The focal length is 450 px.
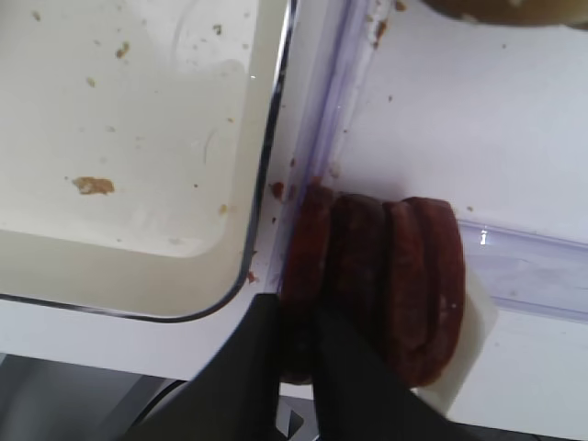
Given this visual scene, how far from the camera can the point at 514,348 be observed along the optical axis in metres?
0.200

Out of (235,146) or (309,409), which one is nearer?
(235,146)

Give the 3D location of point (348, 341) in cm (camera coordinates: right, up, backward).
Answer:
(1.1, -2.7, -9.1)

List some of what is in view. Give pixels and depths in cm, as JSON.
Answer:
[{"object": "meat patties", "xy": [308, 265], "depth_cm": 11.1}, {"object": "tray", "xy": [197, 184], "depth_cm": 15.8}]

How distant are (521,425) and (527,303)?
82 mm

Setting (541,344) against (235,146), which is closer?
(235,146)

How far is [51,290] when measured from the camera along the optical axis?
0.156 metres

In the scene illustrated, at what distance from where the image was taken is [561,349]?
0.200 metres

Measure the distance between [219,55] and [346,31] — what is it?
3.9cm

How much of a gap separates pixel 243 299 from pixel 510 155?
0.115 metres

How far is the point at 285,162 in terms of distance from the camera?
15.6 centimetres

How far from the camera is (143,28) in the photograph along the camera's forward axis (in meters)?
0.133

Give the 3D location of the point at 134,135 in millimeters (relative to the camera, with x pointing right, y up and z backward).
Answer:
(-54, 24, -149)

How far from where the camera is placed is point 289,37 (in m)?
0.133

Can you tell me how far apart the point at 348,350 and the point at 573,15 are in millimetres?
68

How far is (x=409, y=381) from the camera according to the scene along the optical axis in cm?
11.9

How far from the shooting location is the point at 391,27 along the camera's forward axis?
0.441 feet

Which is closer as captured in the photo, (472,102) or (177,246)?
(472,102)
